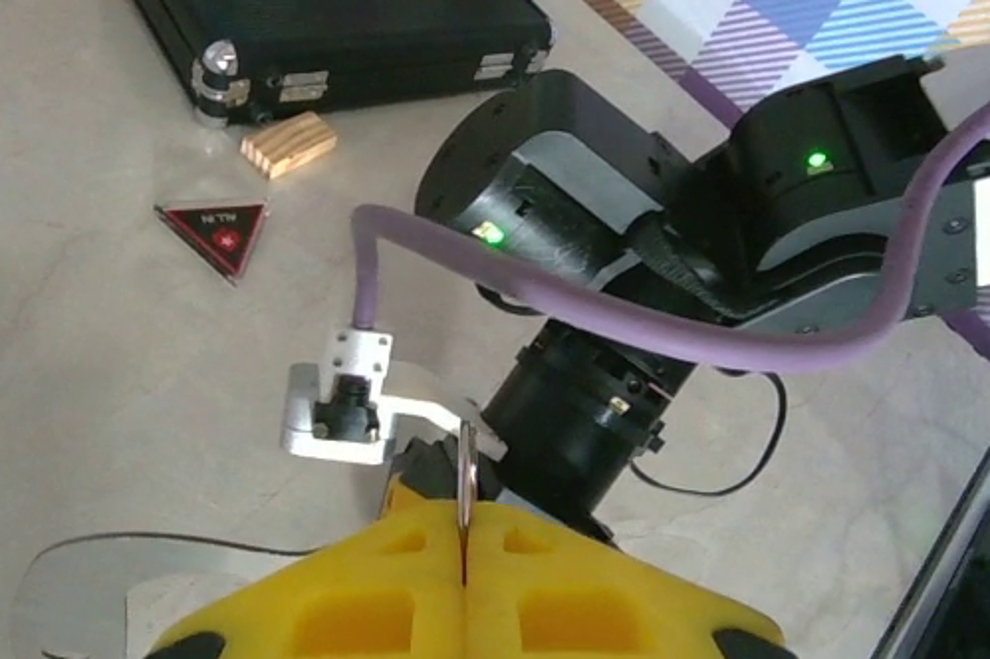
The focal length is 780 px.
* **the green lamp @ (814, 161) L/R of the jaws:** Right.
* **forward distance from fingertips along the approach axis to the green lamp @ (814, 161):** 17cm.
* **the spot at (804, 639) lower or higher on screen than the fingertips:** Lower.
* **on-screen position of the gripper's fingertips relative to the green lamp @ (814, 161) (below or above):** Below.
